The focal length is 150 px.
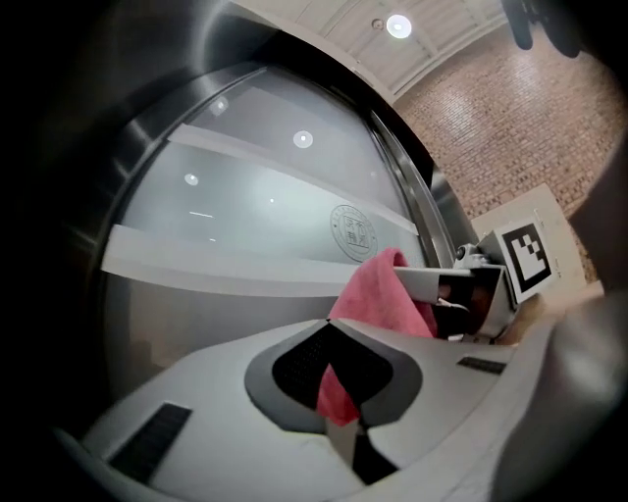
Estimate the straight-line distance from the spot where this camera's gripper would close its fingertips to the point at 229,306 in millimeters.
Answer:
107

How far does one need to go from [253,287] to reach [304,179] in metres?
0.21

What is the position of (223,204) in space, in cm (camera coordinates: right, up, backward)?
(-12.3, 5.6, -16.2)

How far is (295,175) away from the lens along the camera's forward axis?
25.2 centimetres

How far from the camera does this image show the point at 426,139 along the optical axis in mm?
1817

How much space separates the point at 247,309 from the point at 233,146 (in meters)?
0.25

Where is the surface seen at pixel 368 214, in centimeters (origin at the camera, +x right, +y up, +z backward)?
(11.6, 8.5, -34.9)

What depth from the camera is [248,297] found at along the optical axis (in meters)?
0.15

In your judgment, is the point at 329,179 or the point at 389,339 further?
the point at 329,179

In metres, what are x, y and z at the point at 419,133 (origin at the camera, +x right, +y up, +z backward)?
(1.723, 2.020, -1.911)

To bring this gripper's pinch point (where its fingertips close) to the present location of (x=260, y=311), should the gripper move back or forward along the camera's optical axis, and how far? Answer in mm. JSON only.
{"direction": "forward", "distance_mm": 41}

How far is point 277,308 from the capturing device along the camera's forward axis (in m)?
0.16

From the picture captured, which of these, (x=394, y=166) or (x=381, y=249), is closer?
(x=381, y=249)

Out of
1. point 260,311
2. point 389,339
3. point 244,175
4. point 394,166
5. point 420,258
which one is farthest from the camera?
point 394,166

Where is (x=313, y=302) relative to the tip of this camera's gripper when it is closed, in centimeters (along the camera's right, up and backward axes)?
(-1.8, -1.9, -8.2)

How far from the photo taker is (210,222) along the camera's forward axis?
0.484 feet

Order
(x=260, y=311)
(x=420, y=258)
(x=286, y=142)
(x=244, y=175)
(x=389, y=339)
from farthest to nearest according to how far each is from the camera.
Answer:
(x=420, y=258) → (x=286, y=142) → (x=244, y=175) → (x=260, y=311) → (x=389, y=339)

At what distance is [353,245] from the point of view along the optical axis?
0.907ft

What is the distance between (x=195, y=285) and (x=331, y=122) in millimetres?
638

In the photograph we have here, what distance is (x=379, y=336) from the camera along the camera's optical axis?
0.07 metres

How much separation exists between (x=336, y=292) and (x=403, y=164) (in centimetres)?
66.8

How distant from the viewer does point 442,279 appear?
0.12 meters

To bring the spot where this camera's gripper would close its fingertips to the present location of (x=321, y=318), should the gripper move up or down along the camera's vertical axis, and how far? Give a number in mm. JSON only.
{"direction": "down", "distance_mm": 41}

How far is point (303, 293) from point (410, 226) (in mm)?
481

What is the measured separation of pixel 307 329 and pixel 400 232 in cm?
43.2

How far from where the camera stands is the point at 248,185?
19.1 cm
